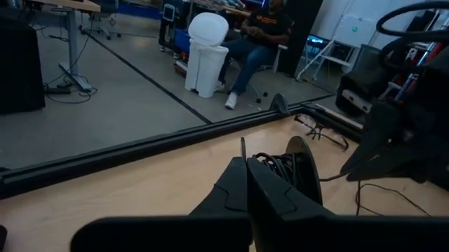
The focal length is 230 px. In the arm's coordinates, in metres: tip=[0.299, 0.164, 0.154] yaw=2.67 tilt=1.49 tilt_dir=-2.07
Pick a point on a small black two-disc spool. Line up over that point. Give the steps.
Small black two-disc spool: pixel (306, 185)
Going straight down, the gripper lands: below the picture
Offset right in the picture ≈ 0.038 m
Offset up in the picture ≈ 0.009 m
Picture right, in the arm's axes = (cos(yaw), sin(yaw)) = (cos(2.67), sin(2.67)) = (-0.891, 0.454)
Picture up, in the arm's axes = (-sin(yaw), cos(yaw)) = (-0.454, -0.891)
Move = offset right * picture right + offset up * picture up = 0.038 * (-0.891, 0.454) + 0.009 * (-0.454, -0.891) = (-0.038, 0.009) m
New position = tip + move = (0.299, 0.164) + (-0.038, 0.009) = (0.261, 0.173) m
Length of the move = sqrt((-0.038)^2 + 0.009^2) = 0.039 m
Lined up already (within 0.02 m)? 0.039 >= 0.02, so no
